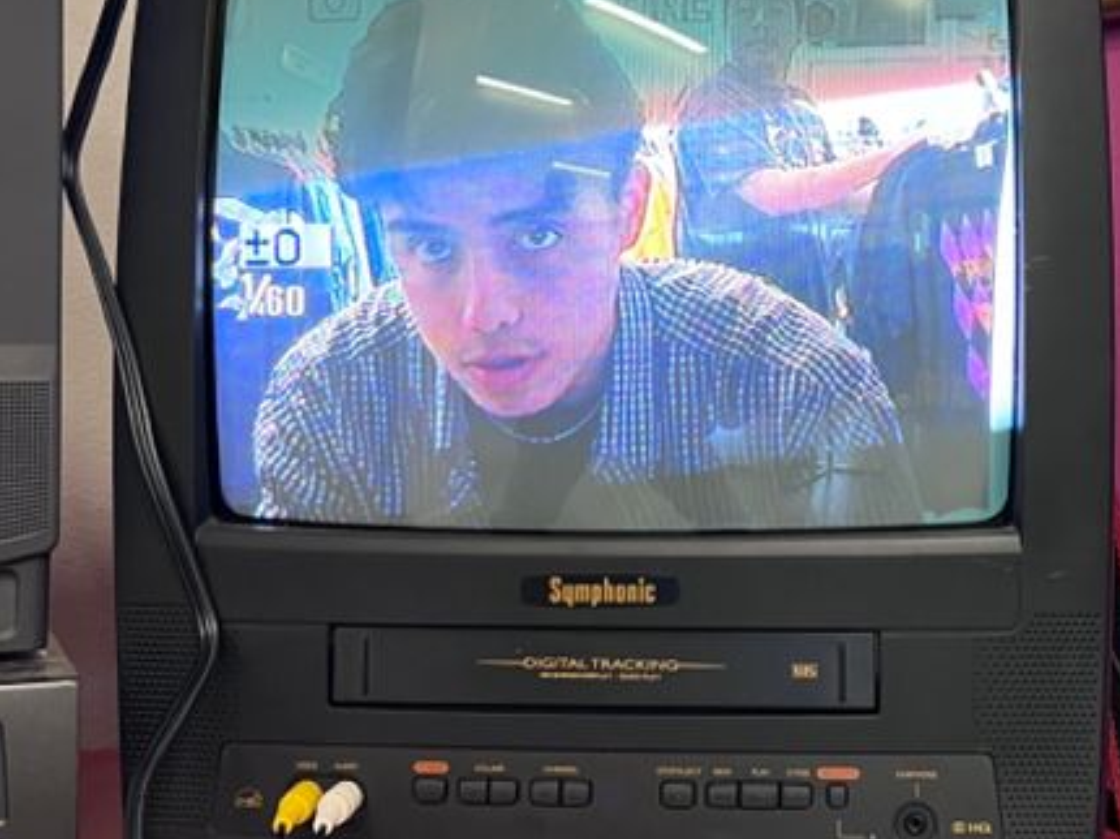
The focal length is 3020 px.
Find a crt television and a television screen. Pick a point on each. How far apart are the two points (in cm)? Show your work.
Crt television: at (623, 373), depth ~ 108.5 cm
Television screen: at (616, 227), depth ~ 108.7 cm
Difference in the image plane ~ 5.2 cm
Depth difference = 108.7 - 108.5 = 0.2 cm
Distance = sqrt(difference in the image plane**2 + depth difference**2) = sqrt(5.2**2 + 0.2**2) = 5.2 cm
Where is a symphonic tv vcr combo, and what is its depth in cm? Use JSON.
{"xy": [639, 762], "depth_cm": 106.1}
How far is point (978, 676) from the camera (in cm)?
106.3
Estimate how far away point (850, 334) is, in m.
1.082
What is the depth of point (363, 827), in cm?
106.2
